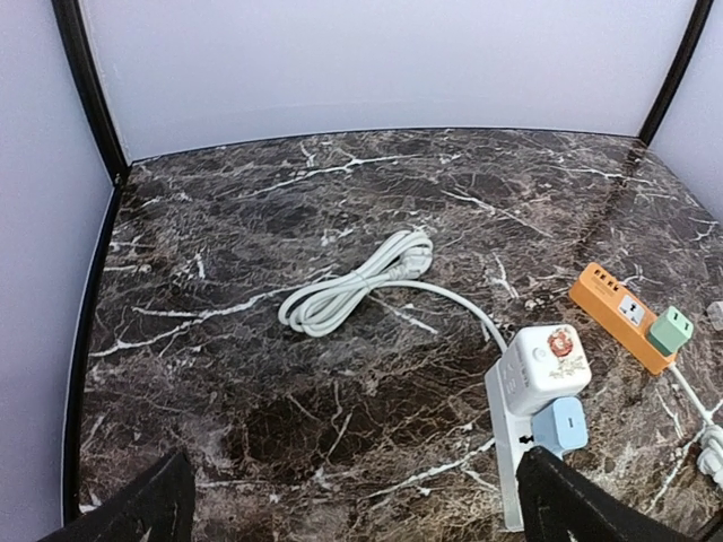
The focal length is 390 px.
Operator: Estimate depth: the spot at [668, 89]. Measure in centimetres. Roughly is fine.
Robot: Around 66 cm.
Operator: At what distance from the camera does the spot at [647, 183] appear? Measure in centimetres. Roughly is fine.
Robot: 61 cm or so.
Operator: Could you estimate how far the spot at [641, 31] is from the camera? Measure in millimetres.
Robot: It's about 547 mm away.
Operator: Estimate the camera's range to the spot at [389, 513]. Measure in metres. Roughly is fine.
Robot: Roughly 0.27 m from the viewpoint.
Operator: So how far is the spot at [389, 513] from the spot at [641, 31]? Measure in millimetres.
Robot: It's about 956 mm.
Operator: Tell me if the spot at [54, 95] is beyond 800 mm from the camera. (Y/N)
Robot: N
